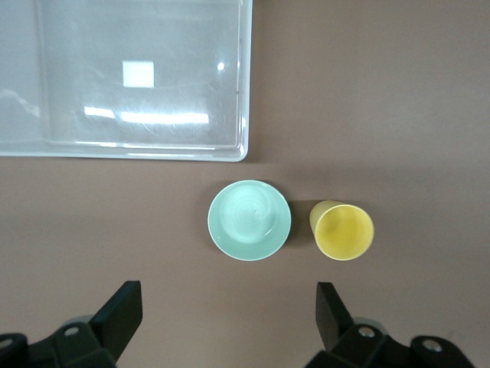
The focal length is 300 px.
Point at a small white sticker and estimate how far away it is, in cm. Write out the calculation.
Location: (138, 76)
Edges: (123, 74), (153, 74)
Span in pixels = 153 − 123 = 30 px
True span ≈ 4.4 cm
Depth = focal length × true span / span in pixels = 300 × 4.4 / 30 = 44.0 cm
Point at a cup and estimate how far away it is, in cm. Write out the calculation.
Location: (342, 228)
Edges: (334, 258), (346, 204)
Span in pixels = √((346 − 334)² + (258 − 204)²) = 55 px
True span ≈ 8.1 cm
Depth = focal length × true span / span in pixels = 300 × 8.1 / 55 = 44.2 cm
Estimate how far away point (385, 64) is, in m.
0.433
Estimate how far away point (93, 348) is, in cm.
9.1
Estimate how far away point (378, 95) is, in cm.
43.9
